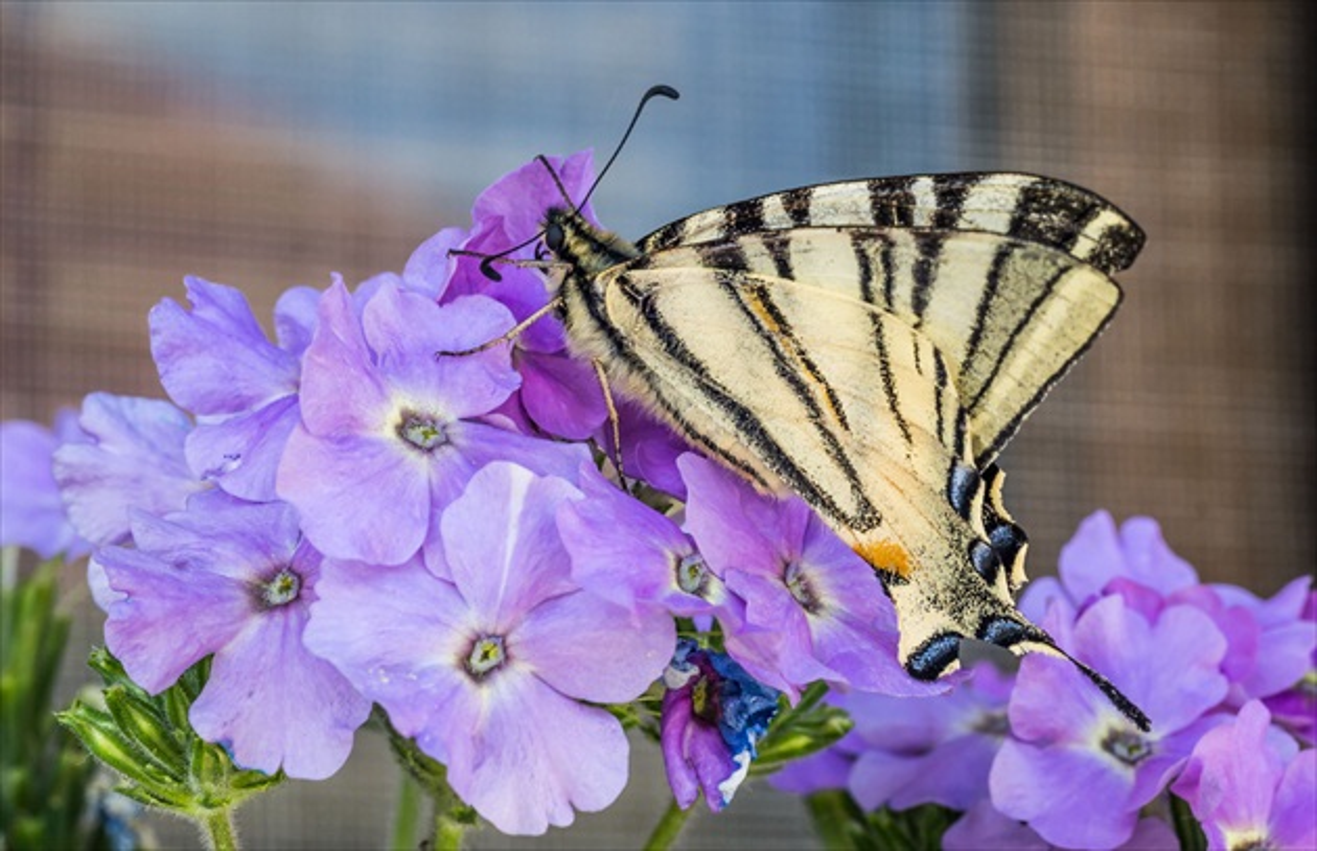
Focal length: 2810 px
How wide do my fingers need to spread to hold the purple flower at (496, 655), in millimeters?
The purple flower at (496, 655): about 22 mm.
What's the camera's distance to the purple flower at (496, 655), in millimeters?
It's 200 mm away.
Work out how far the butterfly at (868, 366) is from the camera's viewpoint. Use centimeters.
22.4 cm or so.
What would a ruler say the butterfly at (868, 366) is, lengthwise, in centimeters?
Somewhere around 6.2 cm.
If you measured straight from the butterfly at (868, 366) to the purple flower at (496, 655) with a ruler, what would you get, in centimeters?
My estimate is 4.3 cm.
